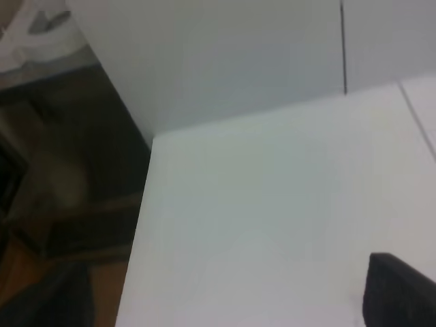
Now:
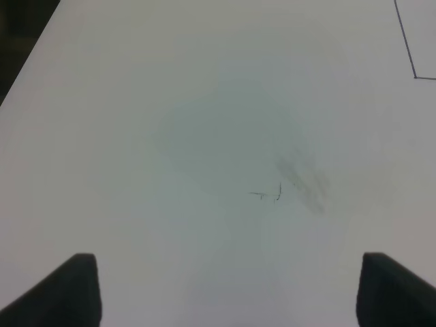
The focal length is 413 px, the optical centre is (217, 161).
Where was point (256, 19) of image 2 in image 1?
[299, 163]
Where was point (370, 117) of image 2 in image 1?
[419, 232]
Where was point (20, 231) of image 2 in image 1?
out of view
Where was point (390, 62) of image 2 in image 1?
[422, 175]
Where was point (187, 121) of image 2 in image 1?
[267, 270]
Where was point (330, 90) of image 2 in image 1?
[378, 213]
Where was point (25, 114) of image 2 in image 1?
[145, 292]
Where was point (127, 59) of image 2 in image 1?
[208, 224]
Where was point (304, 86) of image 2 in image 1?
[355, 215]
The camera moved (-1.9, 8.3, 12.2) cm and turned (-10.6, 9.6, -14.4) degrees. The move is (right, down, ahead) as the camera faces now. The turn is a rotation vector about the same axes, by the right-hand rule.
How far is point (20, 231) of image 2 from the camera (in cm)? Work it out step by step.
Match in image 1: out of view, so can't triangulate
Depth ~ 37.4 cm
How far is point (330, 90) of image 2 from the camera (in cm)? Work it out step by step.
Match in image 1: (378, 213)
Lens distortion: small
With the camera's turn undone = (378, 213) rotated by (10.6, -9.6, 14.4) degrees = (294, 164)
Parallax in y = 164 - 90 = 74 px
Pixels from centre = 164 - 161 = 3 px
Depth = (focal length * move down - pixels from centre * move ahead) / parallax = (413 * 8.3 - 3 * 12.2) / 74 = (3427.9 - 36.6) / 74 = 3391.3 / 74 = 45.8 cm
